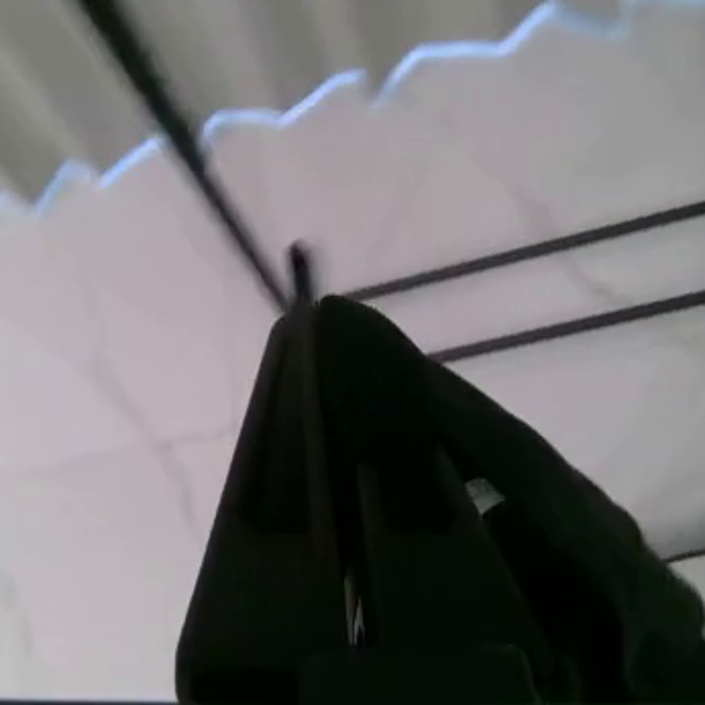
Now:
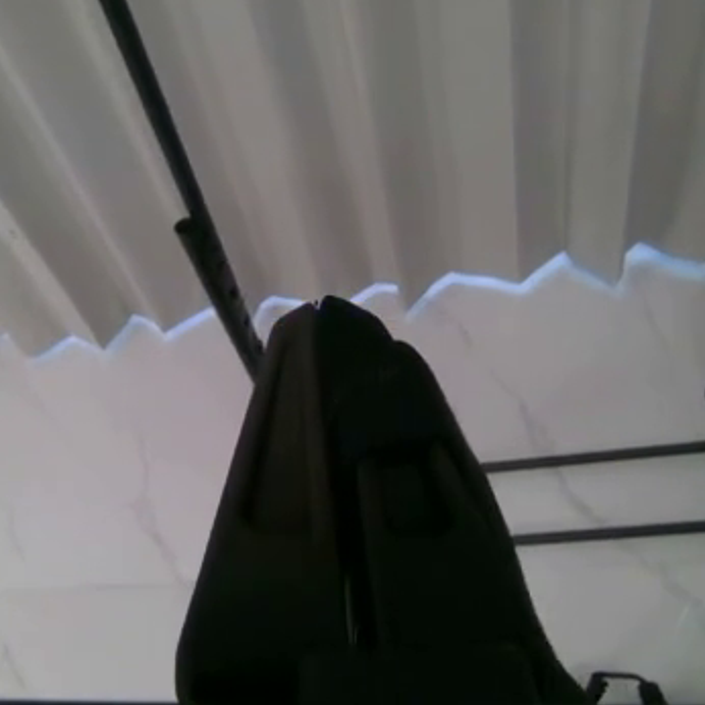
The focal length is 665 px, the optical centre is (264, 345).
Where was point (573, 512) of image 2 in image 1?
[588, 296]
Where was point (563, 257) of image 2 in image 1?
[550, 4]
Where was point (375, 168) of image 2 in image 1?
out of view
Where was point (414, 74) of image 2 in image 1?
out of view
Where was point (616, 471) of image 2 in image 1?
[635, 243]
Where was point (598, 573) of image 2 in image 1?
[623, 358]
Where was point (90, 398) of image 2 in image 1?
[27, 259]
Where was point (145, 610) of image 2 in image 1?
[119, 474]
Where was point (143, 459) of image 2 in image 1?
[95, 315]
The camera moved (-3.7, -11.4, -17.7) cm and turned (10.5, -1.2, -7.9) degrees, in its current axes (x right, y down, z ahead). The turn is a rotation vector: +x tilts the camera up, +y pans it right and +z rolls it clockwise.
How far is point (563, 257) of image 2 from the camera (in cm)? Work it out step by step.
Same point in image 1: (550, 4)
Lens distortion: small
Without the rotation = (550, 4) rotated by (-10.5, 1.2, 7.9) degrees = (581, 183)
Shift in y = 183 - 257 = -74 px
Pixels from centre = 183 - 345 = -162 px
Depth = (focal length · move down - pixels from centre · move ahead) / shift = (665 · (-11.4) - (-162) · (-17.7)) / (-74) = (-7581 - 2867.4) / (-74) = -10448.4 / (-74) = 141.2 cm
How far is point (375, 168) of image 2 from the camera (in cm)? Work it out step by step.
Same point in image 1: out of view, so can't triangulate
Depth by eye ≈ 125.2 cm
